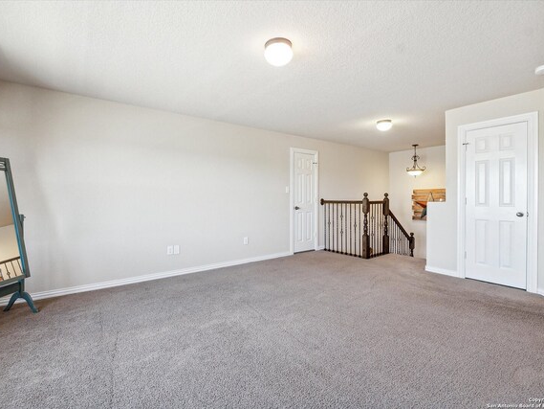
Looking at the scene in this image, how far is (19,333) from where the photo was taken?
7.00 ft

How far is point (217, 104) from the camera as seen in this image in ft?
11.5

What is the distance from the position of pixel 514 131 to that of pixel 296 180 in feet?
10.3

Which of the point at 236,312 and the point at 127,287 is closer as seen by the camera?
the point at 236,312

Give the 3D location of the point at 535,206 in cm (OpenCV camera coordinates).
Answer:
(300, 2, 317)

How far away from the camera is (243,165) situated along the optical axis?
4525 mm

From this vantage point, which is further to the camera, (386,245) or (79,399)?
(386,245)

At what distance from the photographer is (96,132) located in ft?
10.5

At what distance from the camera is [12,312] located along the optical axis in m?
2.53

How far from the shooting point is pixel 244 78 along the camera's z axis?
108 inches

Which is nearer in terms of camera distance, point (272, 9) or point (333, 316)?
point (272, 9)

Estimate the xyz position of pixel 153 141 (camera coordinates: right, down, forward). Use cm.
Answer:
(-162, -86, 362)

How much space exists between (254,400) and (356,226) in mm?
4697

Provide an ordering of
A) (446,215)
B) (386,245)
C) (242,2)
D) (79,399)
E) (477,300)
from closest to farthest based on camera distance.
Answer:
(79,399)
(242,2)
(477,300)
(446,215)
(386,245)

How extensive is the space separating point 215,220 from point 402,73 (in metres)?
3.06

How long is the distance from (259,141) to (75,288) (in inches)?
134

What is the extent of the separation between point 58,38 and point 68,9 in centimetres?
41

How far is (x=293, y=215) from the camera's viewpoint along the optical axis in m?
5.20

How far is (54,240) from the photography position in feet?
9.69

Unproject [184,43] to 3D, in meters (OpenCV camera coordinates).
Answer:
(-0.71, -1.28, 2.13)

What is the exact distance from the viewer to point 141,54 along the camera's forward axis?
227 centimetres

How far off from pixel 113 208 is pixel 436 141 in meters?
6.15

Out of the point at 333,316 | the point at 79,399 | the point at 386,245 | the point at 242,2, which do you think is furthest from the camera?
the point at 386,245
